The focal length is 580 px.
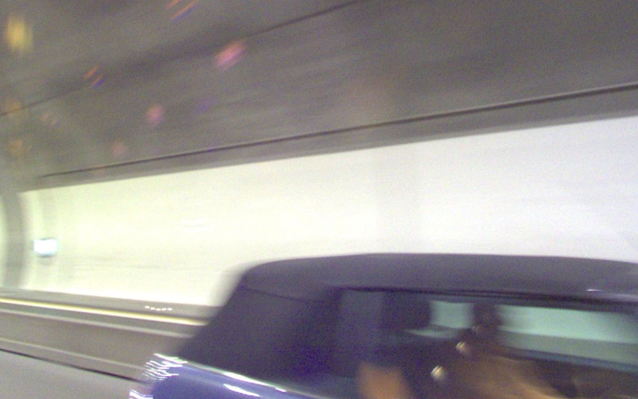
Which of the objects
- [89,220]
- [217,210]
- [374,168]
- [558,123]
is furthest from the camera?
[89,220]

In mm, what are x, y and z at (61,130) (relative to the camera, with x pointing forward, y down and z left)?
(14220, -1770, 6616)

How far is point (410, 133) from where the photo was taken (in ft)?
32.7

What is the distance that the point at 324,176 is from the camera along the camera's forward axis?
11.0 m

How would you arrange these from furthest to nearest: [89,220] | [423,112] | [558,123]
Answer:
[89,220] > [423,112] > [558,123]

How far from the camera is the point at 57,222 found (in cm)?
1586

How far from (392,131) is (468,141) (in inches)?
49.3

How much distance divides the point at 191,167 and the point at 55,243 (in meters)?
6.19

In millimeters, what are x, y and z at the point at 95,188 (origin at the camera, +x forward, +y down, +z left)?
(14647, -294, 5868)

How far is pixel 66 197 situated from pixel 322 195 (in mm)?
8341

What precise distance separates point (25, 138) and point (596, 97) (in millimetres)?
13554

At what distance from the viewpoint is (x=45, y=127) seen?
1448 cm

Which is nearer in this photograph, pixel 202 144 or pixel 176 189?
pixel 202 144

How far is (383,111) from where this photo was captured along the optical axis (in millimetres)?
10097

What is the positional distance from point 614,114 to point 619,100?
192 millimetres

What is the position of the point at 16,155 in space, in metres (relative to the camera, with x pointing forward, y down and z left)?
(15.84, -1.28, 8.78)

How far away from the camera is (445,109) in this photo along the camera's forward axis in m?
9.59

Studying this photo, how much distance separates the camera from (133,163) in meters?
13.6

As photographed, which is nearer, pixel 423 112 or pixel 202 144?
pixel 423 112

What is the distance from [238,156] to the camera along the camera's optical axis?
11913 mm

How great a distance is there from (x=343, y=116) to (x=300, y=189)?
5.52 feet

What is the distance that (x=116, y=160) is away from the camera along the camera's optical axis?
13889 mm

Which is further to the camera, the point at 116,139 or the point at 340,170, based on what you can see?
the point at 116,139
